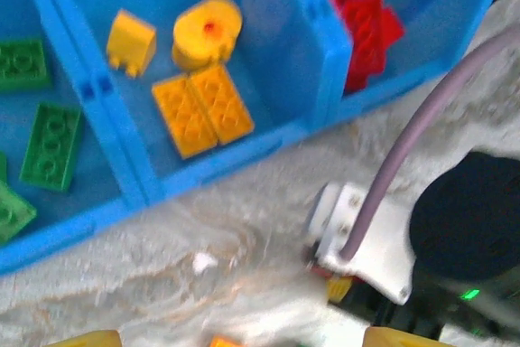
[request] In the wrist camera image, does the green lego @ (49, 163) need to be moved right or left to be at the yellow lego @ (132, 45)?
[reply] Right.
[request] From the yellow lego @ (132, 45), which vertical direction in the image leads to the green lego @ (49, 163)? Say up or down.
[reply] Down.
